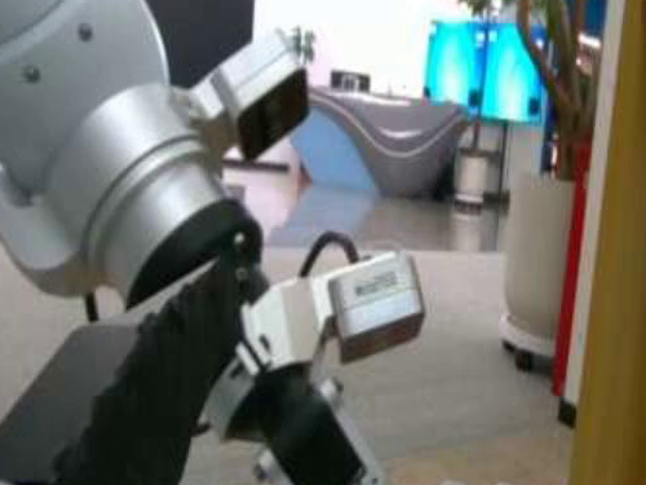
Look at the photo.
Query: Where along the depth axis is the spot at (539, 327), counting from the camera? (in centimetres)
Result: 188.6 cm
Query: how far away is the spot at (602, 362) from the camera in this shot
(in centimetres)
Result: 77.4 cm
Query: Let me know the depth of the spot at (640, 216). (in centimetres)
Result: 77.5 cm
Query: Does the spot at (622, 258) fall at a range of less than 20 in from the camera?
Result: no
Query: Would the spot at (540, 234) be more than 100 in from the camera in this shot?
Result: no
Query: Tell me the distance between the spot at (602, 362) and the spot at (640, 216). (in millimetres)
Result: 155 mm
